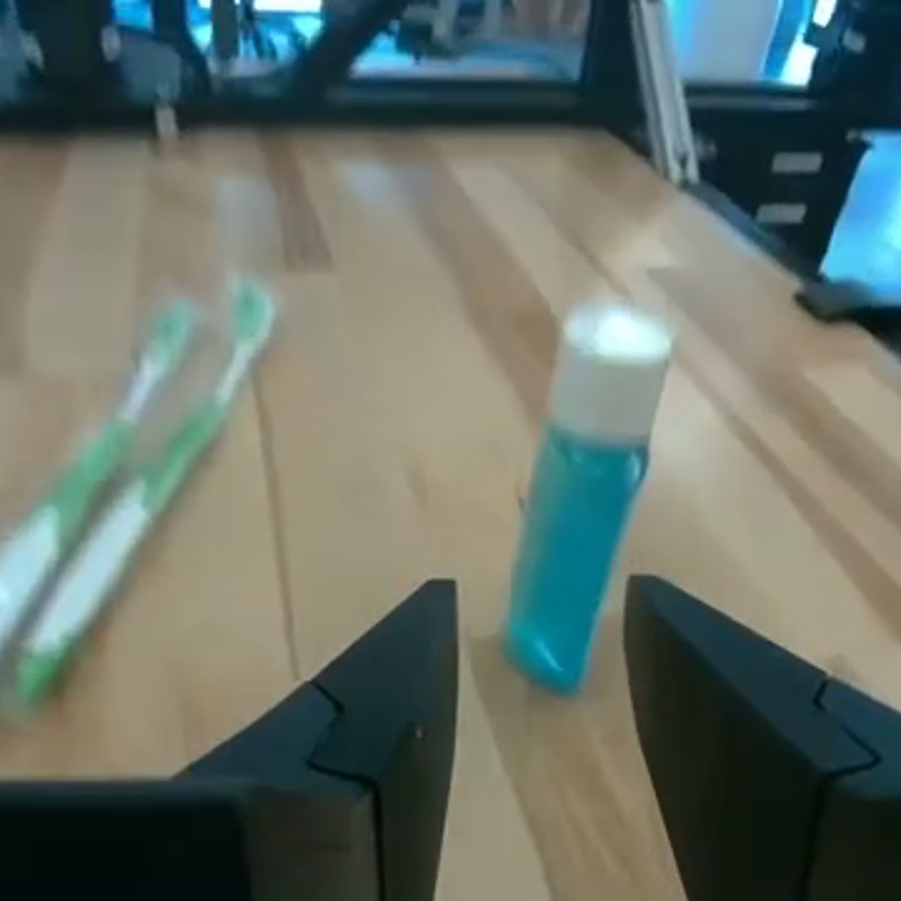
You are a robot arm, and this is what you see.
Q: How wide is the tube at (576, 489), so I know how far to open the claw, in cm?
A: 2.2 centimetres
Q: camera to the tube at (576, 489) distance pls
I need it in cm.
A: 16.9 centimetres
